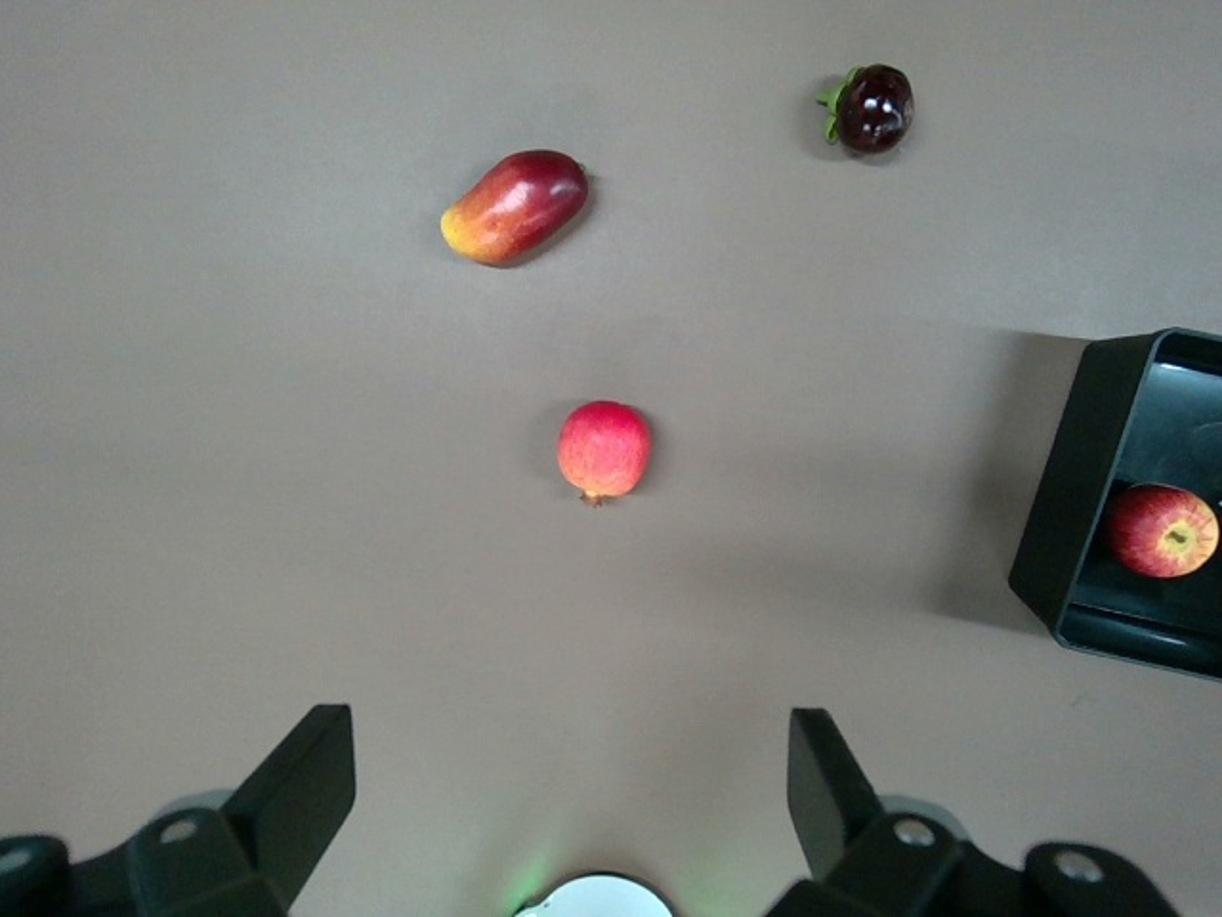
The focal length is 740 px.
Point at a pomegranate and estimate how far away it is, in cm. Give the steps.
Location: (604, 444)
Endpoints: (604, 402), (604, 499)
Apparent size = 499 - 402 = 97 px
Physical size ≈ 7.9 cm
Distance = focal length · physical size / apparent size = 740 · 7.9 / 97 = 60.3 cm
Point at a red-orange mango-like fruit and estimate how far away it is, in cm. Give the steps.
Location: (537, 190)
Endpoints: (464, 255), (569, 159)
Apparent size = √((569 - 464)² + (255 - 159)²) = 142 px
Physical size ≈ 11.2 cm
Distance = focal length · physical size / apparent size = 740 · 11.2 / 142 = 58.4 cm
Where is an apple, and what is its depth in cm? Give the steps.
Location: (1159, 530)
Endpoints: (1159, 484), (1159, 577)
Apparent size = 577 - 484 = 93 px
Physical size ≈ 7.3 cm
Distance = focal length · physical size / apparent size = 740 · 7.3 / 93 = 58.1 cm
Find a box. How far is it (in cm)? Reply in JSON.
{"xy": [1104, 444], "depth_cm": 54.1}
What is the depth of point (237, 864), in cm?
9.5
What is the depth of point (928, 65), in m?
0.58
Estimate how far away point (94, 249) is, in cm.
65.8
